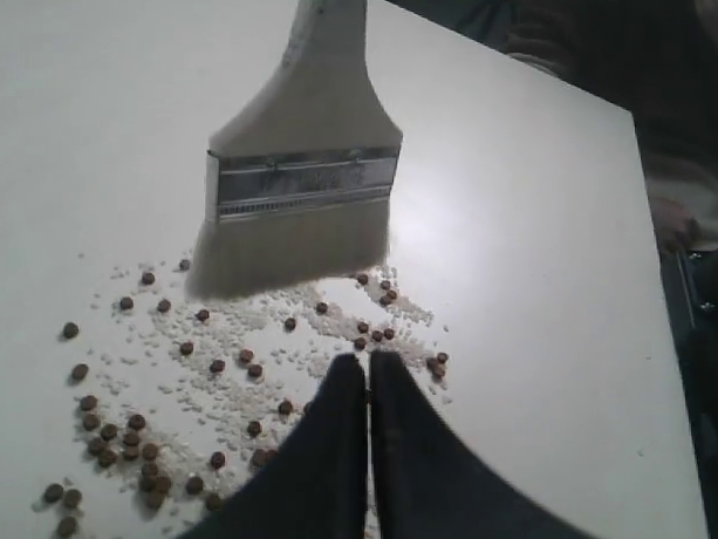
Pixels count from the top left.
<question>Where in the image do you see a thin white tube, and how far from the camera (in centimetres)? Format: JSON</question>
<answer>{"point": null, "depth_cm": null}</answer>
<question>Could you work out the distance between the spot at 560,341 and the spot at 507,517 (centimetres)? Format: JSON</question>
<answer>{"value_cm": 40.1}</answer>
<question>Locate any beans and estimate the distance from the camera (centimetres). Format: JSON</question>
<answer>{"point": [217, 364], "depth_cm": 32.8}</answer>
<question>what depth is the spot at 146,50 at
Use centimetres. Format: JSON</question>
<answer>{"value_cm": 54.6}</answer>
